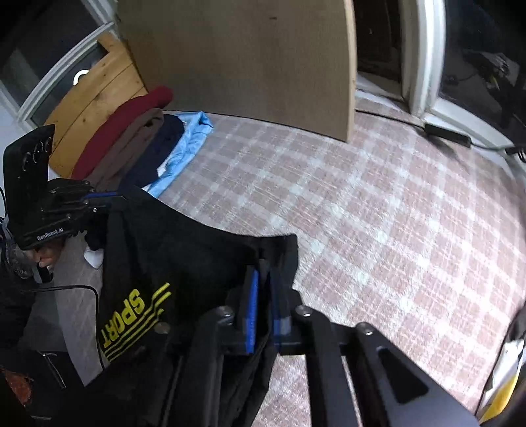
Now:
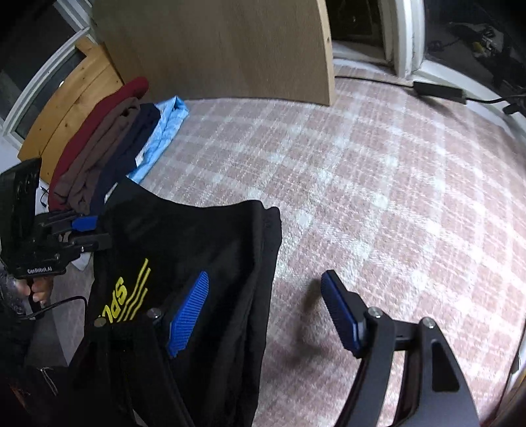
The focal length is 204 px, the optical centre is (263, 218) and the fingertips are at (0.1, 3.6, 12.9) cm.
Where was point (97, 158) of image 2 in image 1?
[120, 166]
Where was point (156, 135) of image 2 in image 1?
[180, 148]
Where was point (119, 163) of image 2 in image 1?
[142, 172]
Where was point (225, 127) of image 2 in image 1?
[249, 150]
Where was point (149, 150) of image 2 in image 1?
[172, 163]
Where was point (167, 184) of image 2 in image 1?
[192, 199]
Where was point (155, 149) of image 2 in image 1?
[178, 162]
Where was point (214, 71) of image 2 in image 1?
[243, 92]
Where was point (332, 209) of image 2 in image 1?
[341, 241]
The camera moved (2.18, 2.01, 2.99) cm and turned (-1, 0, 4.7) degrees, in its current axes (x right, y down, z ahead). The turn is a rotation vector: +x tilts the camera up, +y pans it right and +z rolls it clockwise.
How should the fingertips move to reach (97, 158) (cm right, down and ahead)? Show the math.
Match in image 1: (120, 166)
Lens distortion: too large to triangulate
Depth by eye ≈ 20.1 cm
Right of the camera ≈ -22.9 cm
Down from the camera ≈ -8.2 cm
From the fingertips = (right, down, depth) - fingertips = (-22.9, -8.2, 20.1) - (0.1, 3.6, 12.9) = (-23.0, -11.8, 7.2) cm
Between the fingers? no
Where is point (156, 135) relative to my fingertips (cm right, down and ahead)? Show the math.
Match in image 1: (180, 148)
Lens distortion: too large to triangulate
Depth by eye ≈ 25.3 cm
Right of the camera ≈ -15.7 cm
Down from the camera ≈ -12.2 cm
From the fingertips = (right, down, depth) - fingertips = (-15.7, -12.2, 25.3) - (0.1, 3.6, 12.9) = (-15.8, -15.8, 12.4) cm
Between the fingers? no
